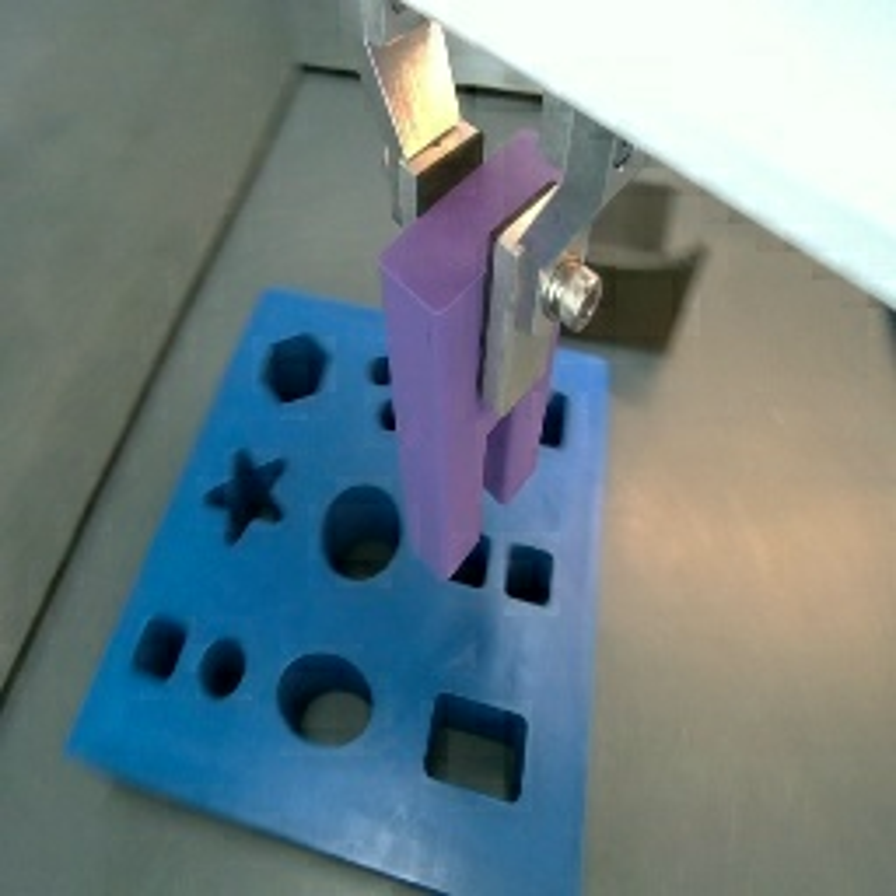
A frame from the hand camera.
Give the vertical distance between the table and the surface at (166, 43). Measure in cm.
Its height is 10.5 cm.

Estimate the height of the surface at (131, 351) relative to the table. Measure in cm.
Its height is 2.4 cm.

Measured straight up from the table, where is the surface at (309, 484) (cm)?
Its height is 4.9 cm.

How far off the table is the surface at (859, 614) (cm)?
It's 0.0 cm up.

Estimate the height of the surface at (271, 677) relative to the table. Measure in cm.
Its height is 5.0 cm.

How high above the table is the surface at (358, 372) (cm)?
It's 5.0 cm up.

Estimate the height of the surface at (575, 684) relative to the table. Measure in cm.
It's 5.0 cm up.

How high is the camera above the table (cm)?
It's 30.9 cm up.

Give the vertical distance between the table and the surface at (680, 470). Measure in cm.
Its height is 0.0 cm.

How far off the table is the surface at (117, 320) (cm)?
Its height is 4.0 cm.

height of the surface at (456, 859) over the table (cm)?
Its height is 5.0 cm.

